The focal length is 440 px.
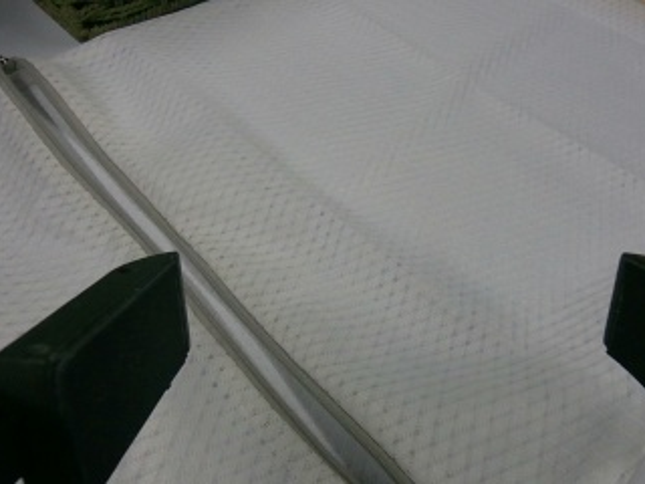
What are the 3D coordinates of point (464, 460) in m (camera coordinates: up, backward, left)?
(-0.078, -0.151, -0.050)

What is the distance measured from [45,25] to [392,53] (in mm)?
246

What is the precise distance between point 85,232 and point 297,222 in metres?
0.101

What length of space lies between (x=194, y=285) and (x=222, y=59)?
6.79 inches

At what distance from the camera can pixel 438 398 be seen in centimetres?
16.7

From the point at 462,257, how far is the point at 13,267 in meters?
0.209

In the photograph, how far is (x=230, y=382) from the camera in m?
0.178

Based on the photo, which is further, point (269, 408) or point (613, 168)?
point (613, 168)

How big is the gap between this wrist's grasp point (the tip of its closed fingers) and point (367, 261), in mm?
95

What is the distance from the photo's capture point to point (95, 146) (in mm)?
253

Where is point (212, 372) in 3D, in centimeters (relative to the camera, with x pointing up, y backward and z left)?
(-5.2, -17.9, 4.4)

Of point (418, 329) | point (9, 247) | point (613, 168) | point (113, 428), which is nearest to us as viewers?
point (113, 428)

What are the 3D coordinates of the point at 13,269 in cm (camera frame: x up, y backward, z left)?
(-1.2, -20.9, 13.9)

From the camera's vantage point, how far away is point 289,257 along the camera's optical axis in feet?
0.698

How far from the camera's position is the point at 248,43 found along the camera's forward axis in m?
0.312

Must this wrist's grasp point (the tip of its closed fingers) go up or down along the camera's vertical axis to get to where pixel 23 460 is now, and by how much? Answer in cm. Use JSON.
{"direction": "down", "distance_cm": 2.3}

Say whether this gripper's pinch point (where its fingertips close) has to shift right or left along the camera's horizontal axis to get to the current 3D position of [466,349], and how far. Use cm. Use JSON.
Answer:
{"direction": "right", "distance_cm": 4.3}

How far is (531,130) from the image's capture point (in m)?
0.265

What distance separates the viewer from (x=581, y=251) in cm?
21.3

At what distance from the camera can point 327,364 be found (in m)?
0.178

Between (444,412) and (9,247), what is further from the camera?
(9,247)

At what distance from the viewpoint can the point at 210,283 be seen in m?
0.205

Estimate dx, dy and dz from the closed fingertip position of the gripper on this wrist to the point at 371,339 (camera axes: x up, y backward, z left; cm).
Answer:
(-3.5, -7.5, -0.3)

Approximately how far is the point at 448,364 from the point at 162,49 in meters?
0.270

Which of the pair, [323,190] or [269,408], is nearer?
[269,408]

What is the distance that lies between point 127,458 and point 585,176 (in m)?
0.264

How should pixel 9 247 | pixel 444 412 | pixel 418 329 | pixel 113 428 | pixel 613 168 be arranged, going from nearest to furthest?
pixel 113 428 < pixel 444 412 < pixel 418 329 < pixel 9 247 < pixel 613 168
